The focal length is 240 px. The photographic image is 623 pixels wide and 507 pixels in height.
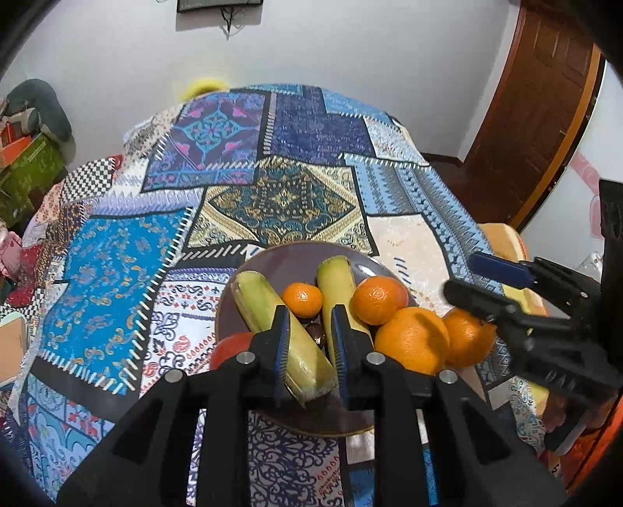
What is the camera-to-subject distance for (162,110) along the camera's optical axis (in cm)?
90.1

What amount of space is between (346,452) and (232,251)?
21.7 centimetres

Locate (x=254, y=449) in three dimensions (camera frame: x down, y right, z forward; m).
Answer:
(0.145, -0.043, 0.127)

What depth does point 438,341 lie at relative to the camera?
15.6cm

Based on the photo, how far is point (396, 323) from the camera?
6.58 inches

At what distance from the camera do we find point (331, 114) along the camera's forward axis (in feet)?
1.51

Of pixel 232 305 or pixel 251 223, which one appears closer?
pixel 232 305

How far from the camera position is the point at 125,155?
16.13 inches

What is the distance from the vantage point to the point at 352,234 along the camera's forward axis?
11.95 inches

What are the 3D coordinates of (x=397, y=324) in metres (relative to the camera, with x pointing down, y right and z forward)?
(0.055, 0.064, 0.166)

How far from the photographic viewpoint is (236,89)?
44.4cm

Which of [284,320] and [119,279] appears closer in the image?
[284,320]

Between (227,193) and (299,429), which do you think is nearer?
(299,429)

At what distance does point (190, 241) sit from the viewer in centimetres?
26.0

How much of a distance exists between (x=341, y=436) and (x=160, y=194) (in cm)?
38.3

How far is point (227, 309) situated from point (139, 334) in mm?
96

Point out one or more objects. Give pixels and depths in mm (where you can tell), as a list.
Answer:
- brown plate (295, 259): 244 mm
- small dark date (316, 333)
- bed (116, 249): 244 mm

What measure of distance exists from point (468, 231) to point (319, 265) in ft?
0.76
